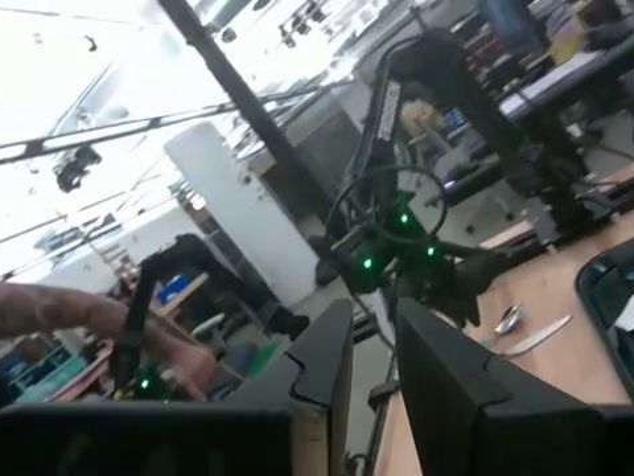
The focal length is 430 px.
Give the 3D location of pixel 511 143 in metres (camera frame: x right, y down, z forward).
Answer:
(0.314, -0.152, 0.682)

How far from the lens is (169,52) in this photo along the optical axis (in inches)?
158.60

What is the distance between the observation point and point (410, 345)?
89 mm

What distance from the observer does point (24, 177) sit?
178.17 inches

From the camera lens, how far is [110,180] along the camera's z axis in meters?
4.712

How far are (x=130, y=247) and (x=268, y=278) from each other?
1551mm

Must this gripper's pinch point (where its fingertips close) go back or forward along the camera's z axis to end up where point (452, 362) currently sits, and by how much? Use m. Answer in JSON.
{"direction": "back", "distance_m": 0.038}

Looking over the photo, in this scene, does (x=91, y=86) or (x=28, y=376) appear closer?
(x=28, y=376)

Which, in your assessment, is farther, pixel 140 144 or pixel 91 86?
pixel 140 144

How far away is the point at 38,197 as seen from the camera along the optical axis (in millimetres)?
4583

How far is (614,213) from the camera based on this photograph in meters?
0.666

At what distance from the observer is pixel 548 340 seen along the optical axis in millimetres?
544

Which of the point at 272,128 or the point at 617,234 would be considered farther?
the point at 272,128

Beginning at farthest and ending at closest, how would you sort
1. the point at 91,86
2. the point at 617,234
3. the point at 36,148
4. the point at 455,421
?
the point at 91,86, the point at 36,148, the point at 617,234, the point at 455,421

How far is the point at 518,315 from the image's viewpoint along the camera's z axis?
62.9 cm

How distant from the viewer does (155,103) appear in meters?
4.203

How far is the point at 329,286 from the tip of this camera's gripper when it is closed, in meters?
4.469

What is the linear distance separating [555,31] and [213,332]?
8.224 ft

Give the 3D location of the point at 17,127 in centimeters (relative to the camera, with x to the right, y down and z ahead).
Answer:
(-244.8, -90.3, 358.5)

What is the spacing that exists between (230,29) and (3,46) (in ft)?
6.109

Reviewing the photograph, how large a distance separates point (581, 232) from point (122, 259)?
479.9 cm

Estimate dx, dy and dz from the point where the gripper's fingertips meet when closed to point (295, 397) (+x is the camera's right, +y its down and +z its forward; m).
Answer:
(-0.017, 0.003, -0.049)

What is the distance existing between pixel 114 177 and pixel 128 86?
1.069 metres

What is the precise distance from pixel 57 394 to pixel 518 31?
3.338 m

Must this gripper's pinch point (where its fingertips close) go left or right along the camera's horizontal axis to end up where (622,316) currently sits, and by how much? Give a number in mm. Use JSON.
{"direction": "right", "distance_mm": 340}

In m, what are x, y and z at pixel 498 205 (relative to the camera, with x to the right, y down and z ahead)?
(1.460, -0.260, 3.404)

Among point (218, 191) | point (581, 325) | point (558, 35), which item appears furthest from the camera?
point (218, 191)
